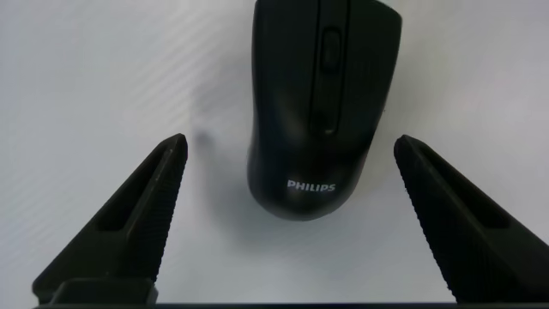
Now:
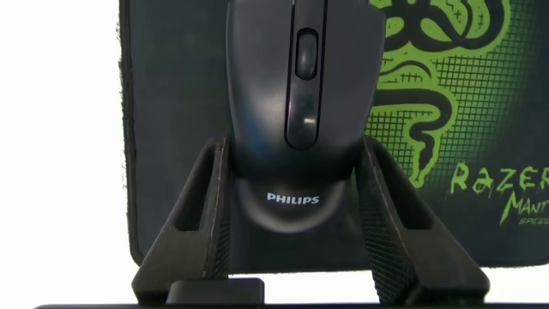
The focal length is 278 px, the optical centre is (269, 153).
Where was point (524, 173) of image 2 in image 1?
out of view
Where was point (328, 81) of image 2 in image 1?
moved
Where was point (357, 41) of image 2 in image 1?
moved
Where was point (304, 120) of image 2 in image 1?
moved
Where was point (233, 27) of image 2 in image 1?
moved
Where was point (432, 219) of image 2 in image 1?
on the gripper
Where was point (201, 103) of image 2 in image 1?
out of view
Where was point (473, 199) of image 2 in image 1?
out of view
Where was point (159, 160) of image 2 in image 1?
out of view
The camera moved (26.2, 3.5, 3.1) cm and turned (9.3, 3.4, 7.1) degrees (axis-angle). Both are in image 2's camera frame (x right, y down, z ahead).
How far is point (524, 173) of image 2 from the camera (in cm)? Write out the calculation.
Same point in image 1: out of view, so can't triangulate
Depth by eye: about 16.7 cm
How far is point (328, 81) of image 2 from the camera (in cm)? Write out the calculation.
Same point in image 1: it moved, so can't triangulate
Depth by eye: about 9.2 cm
